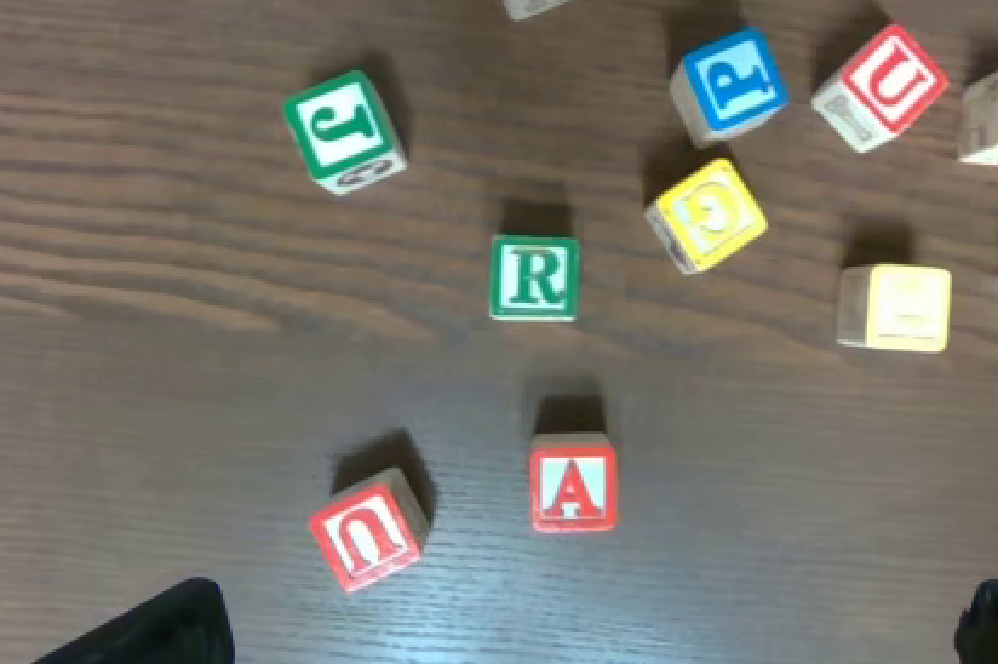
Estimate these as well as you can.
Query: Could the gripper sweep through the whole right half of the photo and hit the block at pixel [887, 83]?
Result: yes
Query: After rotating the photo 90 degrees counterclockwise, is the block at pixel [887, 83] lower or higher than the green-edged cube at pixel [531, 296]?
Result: higher
